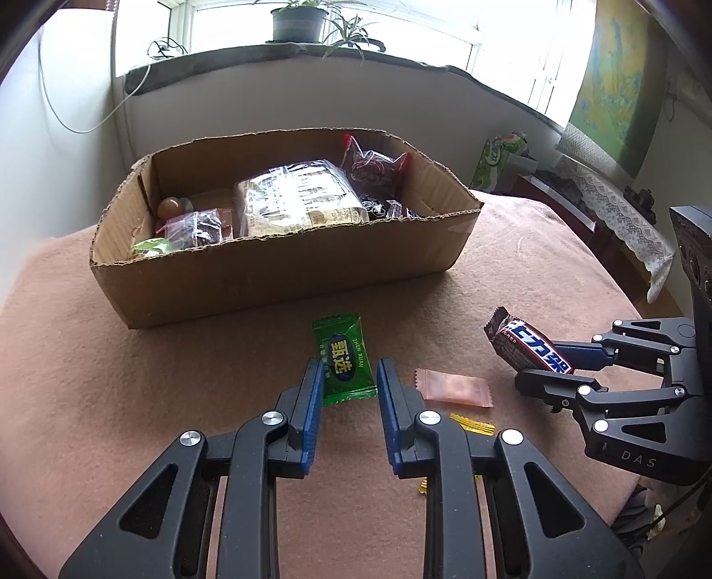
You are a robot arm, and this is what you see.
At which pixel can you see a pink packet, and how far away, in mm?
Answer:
454,388, 145 millimeters
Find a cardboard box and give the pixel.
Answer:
275,272
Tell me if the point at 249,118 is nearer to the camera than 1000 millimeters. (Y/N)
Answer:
Y
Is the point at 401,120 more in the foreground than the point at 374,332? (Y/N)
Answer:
N
